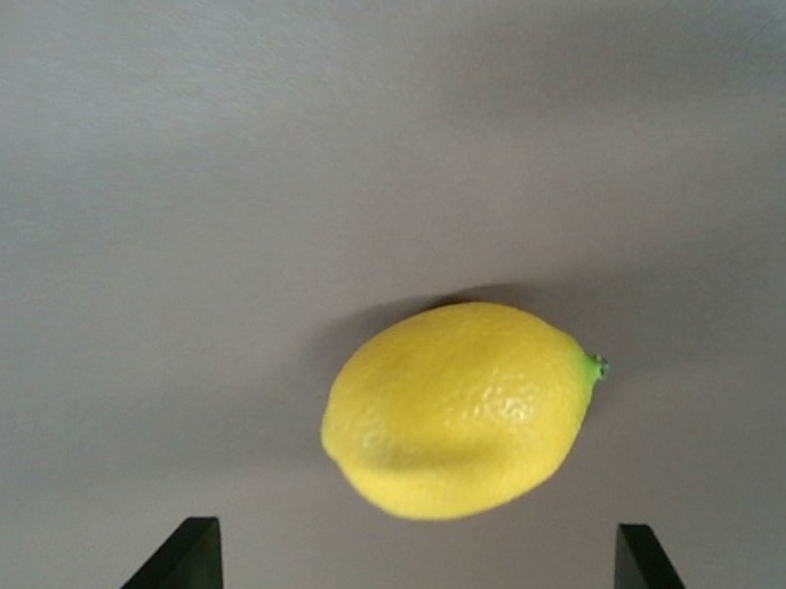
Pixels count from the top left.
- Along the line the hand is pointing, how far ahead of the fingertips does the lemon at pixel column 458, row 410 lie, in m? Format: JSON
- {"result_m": 0.026}
